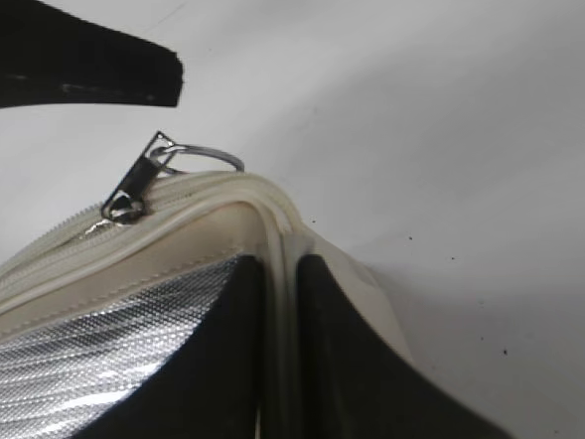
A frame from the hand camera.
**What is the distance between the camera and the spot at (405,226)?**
It's about 7.9 inches away.

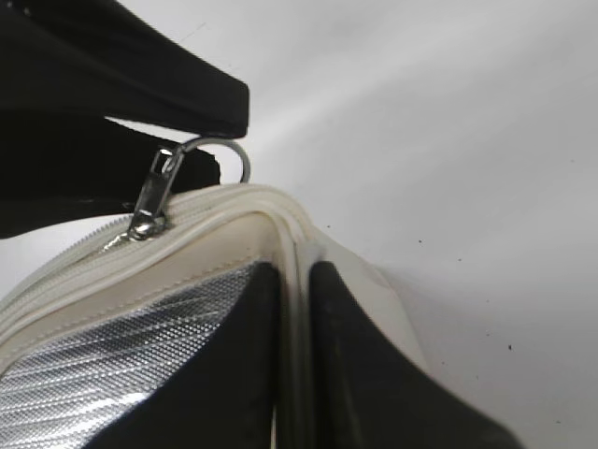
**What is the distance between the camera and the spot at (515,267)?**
It's about 7.0 inches away.

